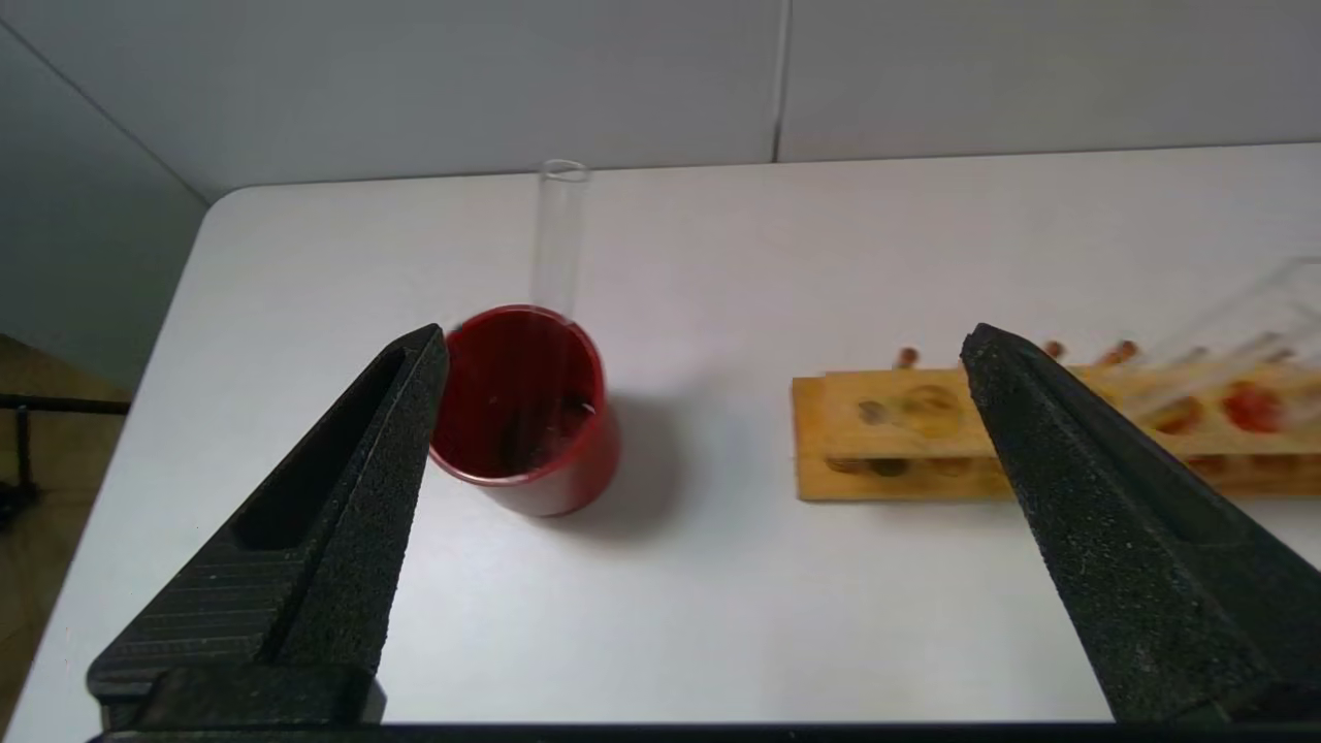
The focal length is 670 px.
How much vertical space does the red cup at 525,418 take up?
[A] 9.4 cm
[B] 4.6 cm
A
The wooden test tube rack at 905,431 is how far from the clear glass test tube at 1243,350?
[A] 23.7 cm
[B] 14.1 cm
A
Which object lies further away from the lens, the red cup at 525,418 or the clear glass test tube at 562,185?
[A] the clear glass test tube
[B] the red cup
A
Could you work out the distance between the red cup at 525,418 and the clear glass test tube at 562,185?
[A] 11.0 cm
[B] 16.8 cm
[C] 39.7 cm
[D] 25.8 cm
B
